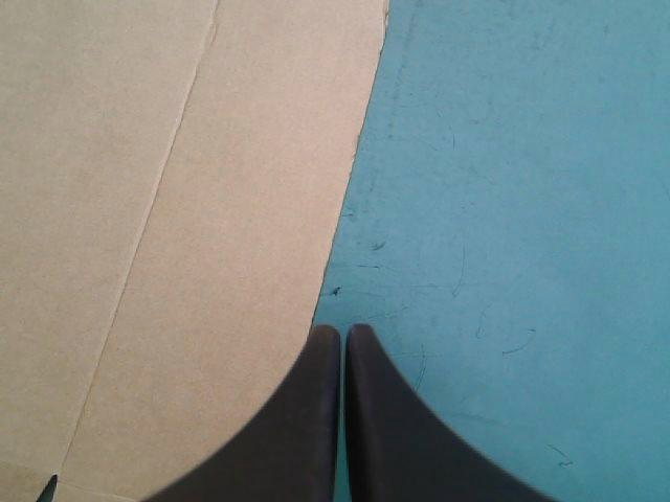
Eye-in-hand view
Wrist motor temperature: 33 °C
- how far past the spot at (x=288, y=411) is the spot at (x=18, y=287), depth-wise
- 0.180 metres
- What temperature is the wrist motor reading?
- 33 °C
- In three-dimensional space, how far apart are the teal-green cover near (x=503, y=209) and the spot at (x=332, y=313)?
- 0.108 metres
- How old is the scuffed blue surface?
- Can't tell from a photo.
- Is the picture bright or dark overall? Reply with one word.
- Bright
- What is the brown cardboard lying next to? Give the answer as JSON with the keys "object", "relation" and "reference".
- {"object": "brown cardboard", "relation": "next to", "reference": "blue surface"}
